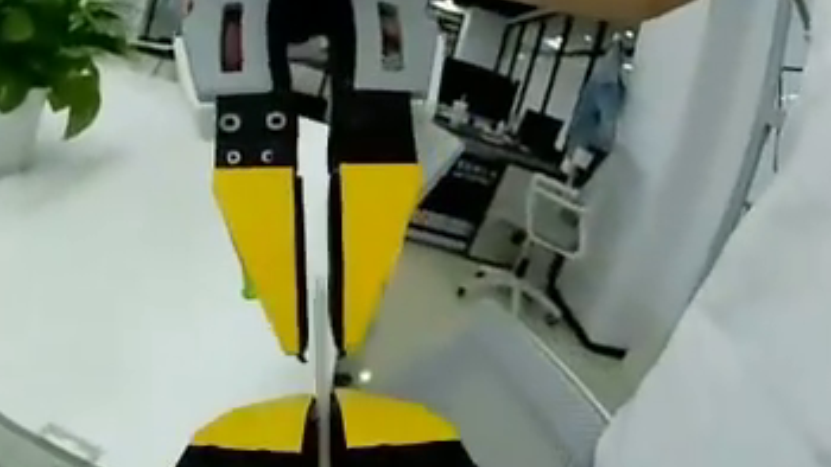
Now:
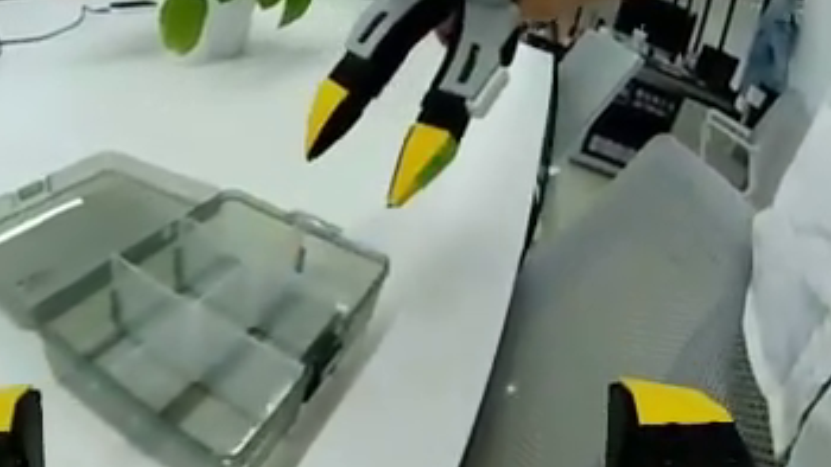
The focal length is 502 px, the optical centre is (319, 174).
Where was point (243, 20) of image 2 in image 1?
[28, 128]
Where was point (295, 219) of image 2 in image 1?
[47, 439]
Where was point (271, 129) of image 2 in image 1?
[45, 275]
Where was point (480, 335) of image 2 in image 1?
out of view
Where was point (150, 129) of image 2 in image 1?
out of view
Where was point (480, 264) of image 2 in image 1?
hidden
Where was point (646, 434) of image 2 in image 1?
on the gripper
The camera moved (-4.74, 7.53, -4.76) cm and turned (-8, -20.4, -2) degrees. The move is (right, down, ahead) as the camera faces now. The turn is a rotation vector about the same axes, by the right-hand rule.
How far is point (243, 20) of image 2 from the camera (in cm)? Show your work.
In image 1: (28, 128)
Lens distortion: too large to triangulate
Depth by eye ≈ 75.6 cm
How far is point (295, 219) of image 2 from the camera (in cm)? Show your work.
In image 1: (47, 439)
Lens distortion: too large to triangulate
Depth by eye ≈ 31.3 cm
